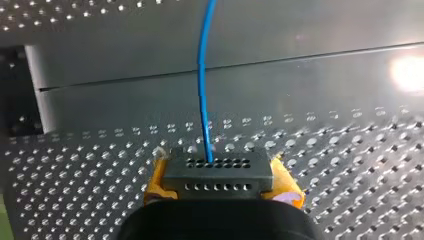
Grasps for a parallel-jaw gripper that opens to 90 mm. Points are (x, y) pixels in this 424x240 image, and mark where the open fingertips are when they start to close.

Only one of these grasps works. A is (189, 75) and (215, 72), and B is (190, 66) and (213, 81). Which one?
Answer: A

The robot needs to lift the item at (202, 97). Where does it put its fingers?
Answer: [[188, 75], [216, 70]]

